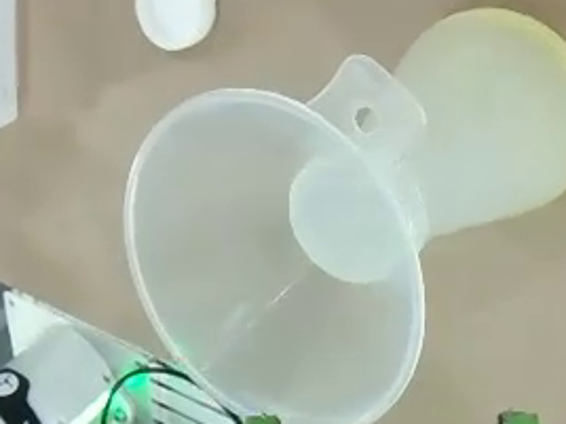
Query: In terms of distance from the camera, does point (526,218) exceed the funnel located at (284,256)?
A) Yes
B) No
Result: A)
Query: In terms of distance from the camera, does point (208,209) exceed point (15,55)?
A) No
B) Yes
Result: A)
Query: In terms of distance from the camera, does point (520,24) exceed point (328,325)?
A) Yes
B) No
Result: A)
